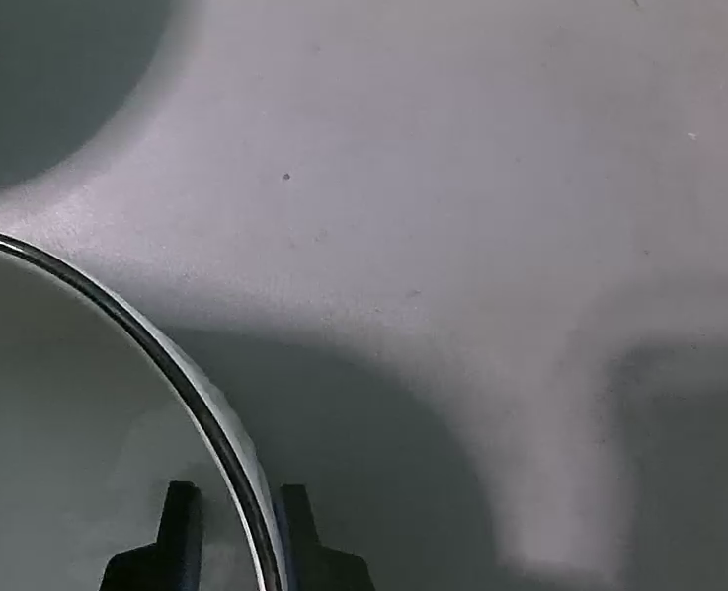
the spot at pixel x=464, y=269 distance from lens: 138 millimetres
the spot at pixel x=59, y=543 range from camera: 123 millimetres
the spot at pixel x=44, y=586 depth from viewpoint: 121 millimetres
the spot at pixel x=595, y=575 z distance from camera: 134 millimetres
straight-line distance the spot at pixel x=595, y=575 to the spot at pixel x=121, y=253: 142 millimetres
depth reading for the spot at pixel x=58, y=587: 122 millimetres
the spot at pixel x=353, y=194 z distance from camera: 139 millimetres
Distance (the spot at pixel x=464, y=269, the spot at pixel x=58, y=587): 123 millimetres
